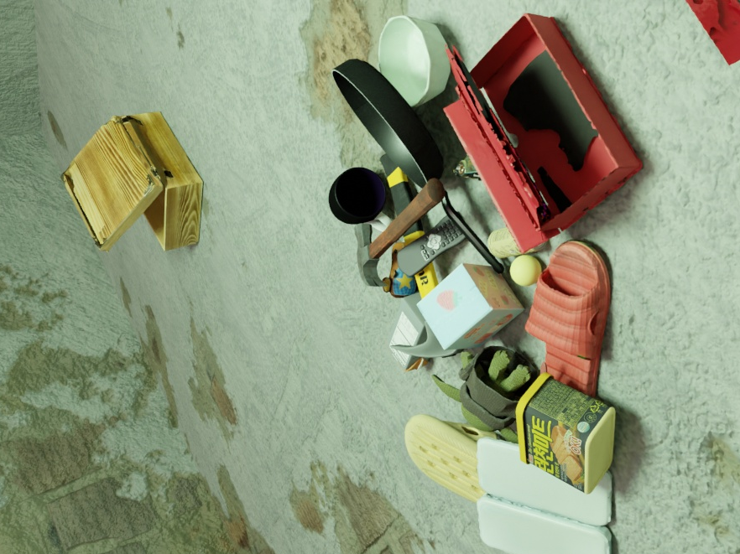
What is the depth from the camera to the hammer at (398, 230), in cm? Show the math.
Edge pixels: (436, 178), (366, 282)
Actual span across the view ~ 17.7 cm
Apparent span = sqrt((436 - 366)**2 + (282 - 178)**2) = 125 px
Focal length ~ 770 px
Distance = focal length * actual span / apparent span = 770 * 17.7 / 125 = 109.0 cm
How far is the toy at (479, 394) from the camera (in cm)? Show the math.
Edge pixels: (433, 375), (517, 404)
Actual span across the view ~ 12.6 cm
Apparent span = sqrt((517 - 433)**2 + (404 - 375)**2) = 89 px
Distance = focal length * actual span / apparent span = 770 * 12.6 / 89 = 109.0 cm
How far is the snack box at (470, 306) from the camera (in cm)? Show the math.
Edge pixels: (433, 333), (505, 279)
Actual span across the view ~ 12.0 cm
Apparent span = sqrt((505 - 433)**2 + (333 - 279)**2) = 90 px
Distance = focal length * actual span / apparent span = 770 * 12.0 / 90 = 102.7 cm
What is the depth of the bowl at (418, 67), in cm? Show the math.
Edge pixels: (413, 17), (413, 107)
Actual span across the view ~ 11.9 cm
Apparent span = 107 - 17 = 90 px
Distance = focal length * actual span / apparent span = 770 * 11.9 / 90 = 101.8 cm
